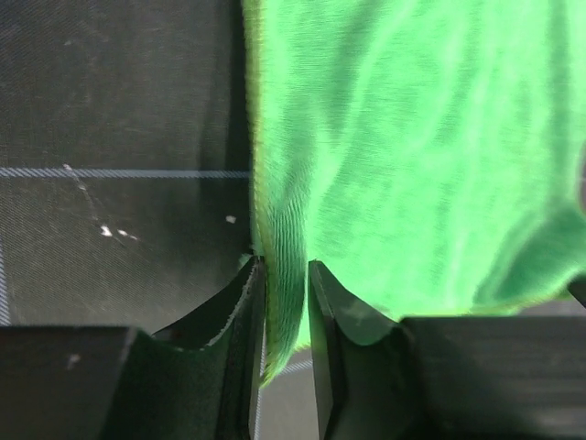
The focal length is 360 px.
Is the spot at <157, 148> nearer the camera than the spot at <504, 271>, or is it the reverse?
the spot at <157, 148>
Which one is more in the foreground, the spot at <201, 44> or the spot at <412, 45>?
the spot at <201, 44>
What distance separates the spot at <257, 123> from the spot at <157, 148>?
approx. 4.0 centimeters
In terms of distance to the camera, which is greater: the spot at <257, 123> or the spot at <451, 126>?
the spot at <451, 126>
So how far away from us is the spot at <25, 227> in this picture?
approx. 12.6 centimeters
